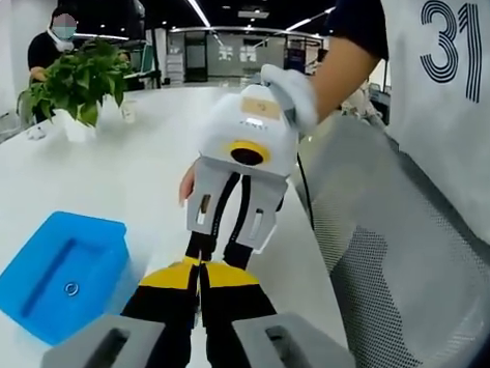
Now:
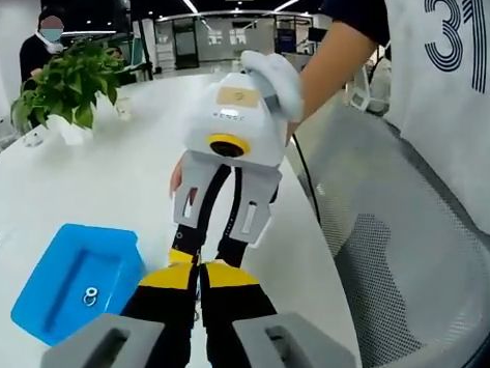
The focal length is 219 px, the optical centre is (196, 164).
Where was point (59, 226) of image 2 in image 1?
[50, 213]
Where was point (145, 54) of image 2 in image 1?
[155, 62]
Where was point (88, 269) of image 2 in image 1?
[74, 257]
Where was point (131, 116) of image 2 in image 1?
[135, 120]
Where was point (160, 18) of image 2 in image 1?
[173, 28]
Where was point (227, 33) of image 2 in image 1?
[238, 50]
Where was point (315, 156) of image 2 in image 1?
[314, 168]
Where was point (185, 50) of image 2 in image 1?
[195, 63]
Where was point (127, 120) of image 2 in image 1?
[132, 123]
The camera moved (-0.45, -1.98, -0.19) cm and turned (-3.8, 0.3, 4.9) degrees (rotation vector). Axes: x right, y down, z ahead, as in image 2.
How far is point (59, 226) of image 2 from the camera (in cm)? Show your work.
Match in image 1: (50, 213)
Lens distortion: too large to triangulate
Estimated depth: about 33.1 cm
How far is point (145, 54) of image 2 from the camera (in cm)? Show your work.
Match in image 1: (155, 62)
Lens distortion: too large to triangulate
Estimated depth: about 169.4 cm
